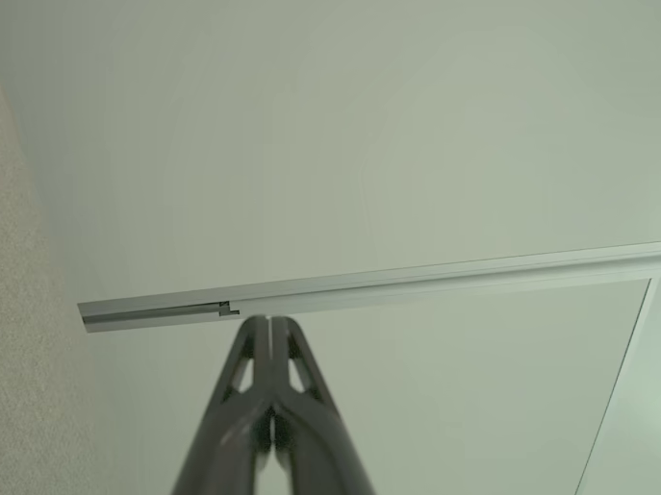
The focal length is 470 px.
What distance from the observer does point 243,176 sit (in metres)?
0.676

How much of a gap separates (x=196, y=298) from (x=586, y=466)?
910 mm

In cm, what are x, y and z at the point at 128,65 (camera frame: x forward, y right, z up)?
(58.8, -25.2, 22.7)

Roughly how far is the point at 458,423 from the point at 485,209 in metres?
0.428

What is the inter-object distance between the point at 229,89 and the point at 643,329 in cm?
82.3

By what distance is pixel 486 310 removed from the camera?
0.817 m

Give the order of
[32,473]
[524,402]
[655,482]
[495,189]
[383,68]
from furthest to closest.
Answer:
[655,482], [524,402], [495,189], [383,68], [32,473]

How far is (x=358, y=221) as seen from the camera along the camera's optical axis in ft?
2.391

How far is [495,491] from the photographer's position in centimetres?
101.0

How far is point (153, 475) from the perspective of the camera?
85.7 cm

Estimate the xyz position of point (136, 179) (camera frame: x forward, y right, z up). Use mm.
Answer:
(645, -271, 95)

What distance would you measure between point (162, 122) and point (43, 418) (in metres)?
0.436

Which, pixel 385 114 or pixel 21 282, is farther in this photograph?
pixel 385 114

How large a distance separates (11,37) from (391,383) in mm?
759

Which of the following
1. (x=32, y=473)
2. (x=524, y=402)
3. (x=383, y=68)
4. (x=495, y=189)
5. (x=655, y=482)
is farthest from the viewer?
(x=655, y=482)

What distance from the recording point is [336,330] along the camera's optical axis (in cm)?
78.4

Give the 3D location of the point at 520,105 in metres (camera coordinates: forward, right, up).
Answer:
(0.695, 0.257, 0.193)

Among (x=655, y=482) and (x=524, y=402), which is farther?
(x=655, y=482)

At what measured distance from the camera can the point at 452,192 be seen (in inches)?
28.78

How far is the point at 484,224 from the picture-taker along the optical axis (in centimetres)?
75.8

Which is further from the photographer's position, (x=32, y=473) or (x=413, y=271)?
(x=413, y=271)

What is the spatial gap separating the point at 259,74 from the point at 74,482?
1.680 ft

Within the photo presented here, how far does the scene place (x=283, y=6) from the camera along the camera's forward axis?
600 millimetres
